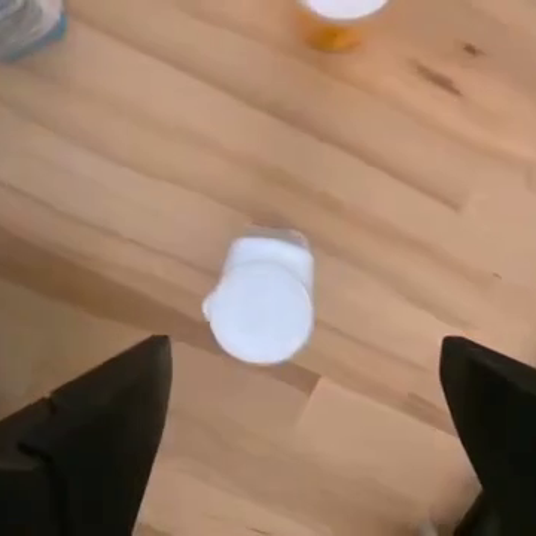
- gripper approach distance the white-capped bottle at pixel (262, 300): 6.1 centimetres
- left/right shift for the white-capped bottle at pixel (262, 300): 1.1 centimetres left
